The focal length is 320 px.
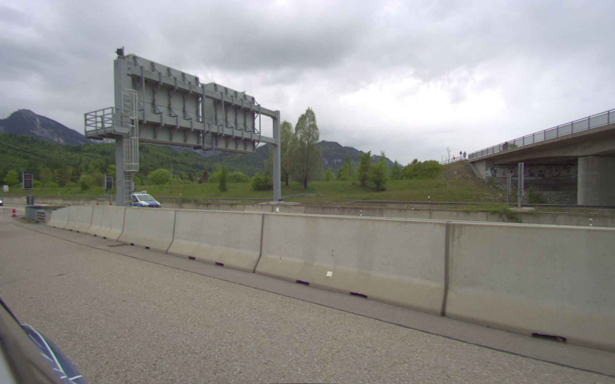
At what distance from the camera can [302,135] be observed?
57.9 meters

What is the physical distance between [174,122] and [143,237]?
12.9 metres

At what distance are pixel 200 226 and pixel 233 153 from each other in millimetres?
21039

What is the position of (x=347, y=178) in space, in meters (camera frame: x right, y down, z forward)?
(10.06, -2.78, 72.32)

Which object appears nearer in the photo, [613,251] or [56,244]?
[613,251]

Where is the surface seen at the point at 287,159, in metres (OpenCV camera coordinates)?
(-2.89, -5.64, 58.89)

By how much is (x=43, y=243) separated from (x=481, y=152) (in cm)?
6244

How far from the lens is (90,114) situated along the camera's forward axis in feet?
57.9

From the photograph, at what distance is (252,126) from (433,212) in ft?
54.3

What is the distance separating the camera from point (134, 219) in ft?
33.9

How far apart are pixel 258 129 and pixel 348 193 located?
102 feet

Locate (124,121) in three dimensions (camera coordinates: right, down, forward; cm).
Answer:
(-997, -379, 1788)

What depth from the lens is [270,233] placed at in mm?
6164

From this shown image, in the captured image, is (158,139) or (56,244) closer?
(56,244)

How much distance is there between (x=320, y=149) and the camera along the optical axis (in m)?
58.8

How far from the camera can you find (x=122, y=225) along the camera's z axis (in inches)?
427

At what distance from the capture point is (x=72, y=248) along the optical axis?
381 inches

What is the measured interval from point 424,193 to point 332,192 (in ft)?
53.8

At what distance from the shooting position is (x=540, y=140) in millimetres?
38386

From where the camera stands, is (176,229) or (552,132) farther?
(552,132)

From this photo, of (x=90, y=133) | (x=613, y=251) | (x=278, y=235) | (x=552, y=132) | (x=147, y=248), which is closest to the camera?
(x=613, y=251)

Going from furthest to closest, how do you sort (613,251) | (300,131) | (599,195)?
(300,131) → (599,195) → (613,251)

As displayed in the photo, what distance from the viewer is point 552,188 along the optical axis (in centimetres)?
4843
